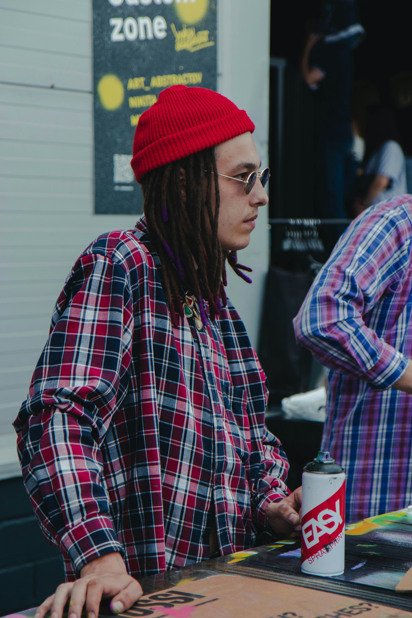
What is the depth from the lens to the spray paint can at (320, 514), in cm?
133.3
